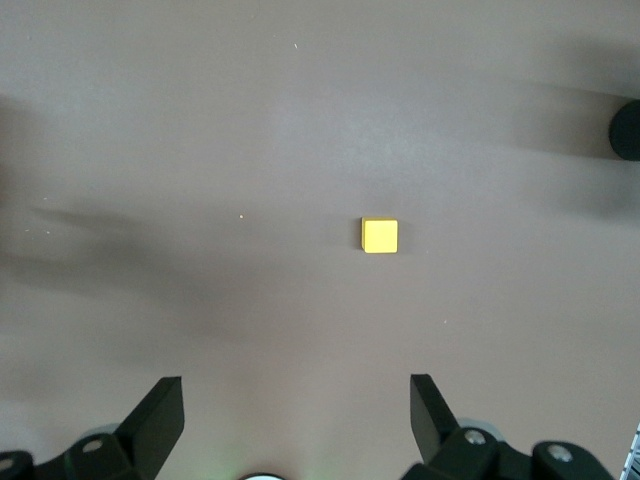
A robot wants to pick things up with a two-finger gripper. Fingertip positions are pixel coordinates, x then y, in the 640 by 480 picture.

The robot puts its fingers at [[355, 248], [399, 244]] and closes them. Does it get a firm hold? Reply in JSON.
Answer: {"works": true}

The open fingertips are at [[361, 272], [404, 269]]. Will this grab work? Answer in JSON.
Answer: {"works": false, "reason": "misses"}

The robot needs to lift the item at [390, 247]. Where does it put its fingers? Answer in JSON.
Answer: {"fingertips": [[355, 233], [398, 232]]}

